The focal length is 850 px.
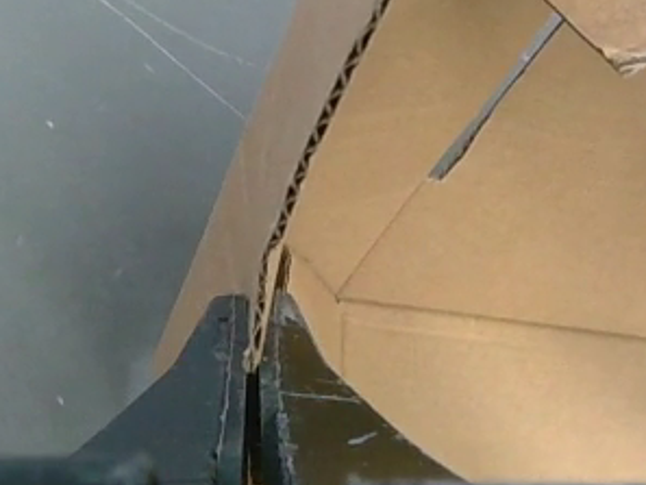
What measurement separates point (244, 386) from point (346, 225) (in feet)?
0.421

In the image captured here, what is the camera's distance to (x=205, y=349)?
0.116 metres

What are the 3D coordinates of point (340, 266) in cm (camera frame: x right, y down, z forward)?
(0.4, 0.7, 24.5)

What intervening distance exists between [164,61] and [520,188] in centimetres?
11.7

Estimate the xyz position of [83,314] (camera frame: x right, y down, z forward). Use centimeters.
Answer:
(-6.6, 2.0, 23.1)

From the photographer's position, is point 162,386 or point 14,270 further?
point 14,270

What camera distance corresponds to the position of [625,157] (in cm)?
22.0

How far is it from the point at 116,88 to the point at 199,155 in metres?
0.033

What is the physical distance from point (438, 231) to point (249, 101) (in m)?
0.077

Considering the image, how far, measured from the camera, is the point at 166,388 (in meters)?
0.100

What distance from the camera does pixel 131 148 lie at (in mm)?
252

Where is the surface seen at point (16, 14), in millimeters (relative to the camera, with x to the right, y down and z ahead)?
(-94, -70, 250)

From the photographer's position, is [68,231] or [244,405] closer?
[244,405]

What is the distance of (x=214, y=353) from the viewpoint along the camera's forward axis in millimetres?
114

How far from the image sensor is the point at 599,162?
22.0 cm

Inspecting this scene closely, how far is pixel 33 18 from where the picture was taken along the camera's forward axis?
9.91 inches

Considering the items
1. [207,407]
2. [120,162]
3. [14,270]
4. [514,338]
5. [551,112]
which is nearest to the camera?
[207,407]

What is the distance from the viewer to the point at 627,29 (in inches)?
4.37

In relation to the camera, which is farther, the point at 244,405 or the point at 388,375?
the point at 388,375

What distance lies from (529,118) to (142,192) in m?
0.112

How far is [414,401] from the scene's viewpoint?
0.839 ft

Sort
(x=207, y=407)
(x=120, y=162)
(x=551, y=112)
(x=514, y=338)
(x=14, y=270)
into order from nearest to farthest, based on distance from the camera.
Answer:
(x=207, y=407), (x=551, y=112), (x=14, y=270), (x=120, y=162), (x=514, y=338)

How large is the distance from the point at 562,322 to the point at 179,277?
4.76 inches
